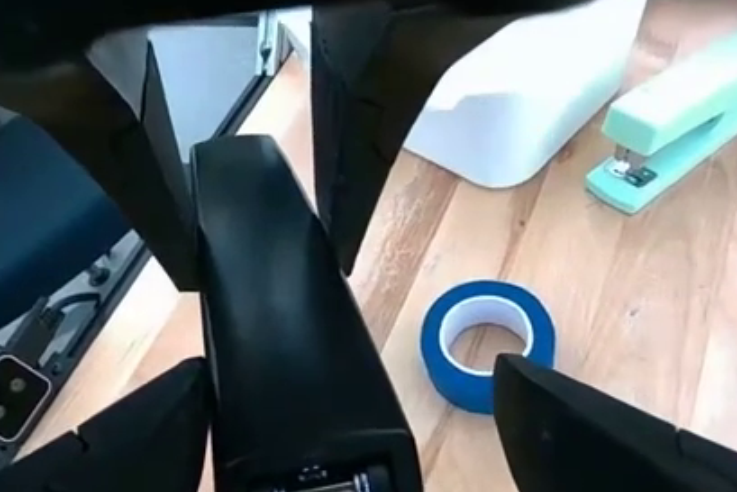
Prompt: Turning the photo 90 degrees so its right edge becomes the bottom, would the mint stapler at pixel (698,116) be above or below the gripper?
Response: Below.

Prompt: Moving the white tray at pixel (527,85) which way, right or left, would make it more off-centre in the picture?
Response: Right.

